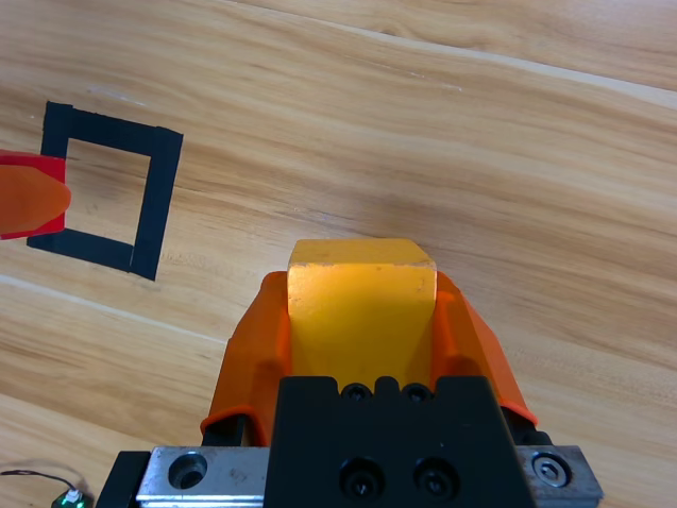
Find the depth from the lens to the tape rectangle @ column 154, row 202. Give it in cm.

28.4

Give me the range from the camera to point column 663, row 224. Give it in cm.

24.4

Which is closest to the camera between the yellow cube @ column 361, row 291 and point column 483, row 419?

point column 483, row 419

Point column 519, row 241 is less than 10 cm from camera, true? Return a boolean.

False

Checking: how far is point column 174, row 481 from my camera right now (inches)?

3.0

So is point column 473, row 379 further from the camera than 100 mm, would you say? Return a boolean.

False

